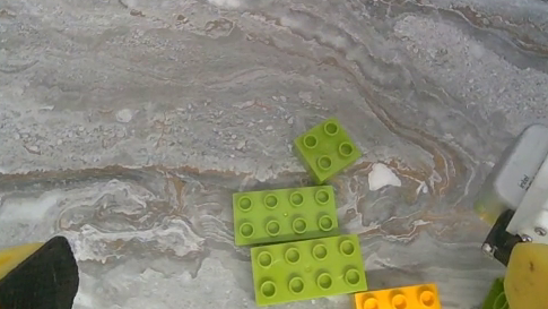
Question: Could you tell me how long the lime green brick at [272, 216] is in the real world? Answer in m.
Answer: I'd guess 0.063 m.

Question: In the real world, how wide is the lime green brick at [272, 216]? Answer in m.
Answer: About 0.031 m across.

Question: distance from camera to the lime green brick at [272, 216]? Answer in m.
Answer: The camera is 0.273 m from the lime green brick at [272, 216].

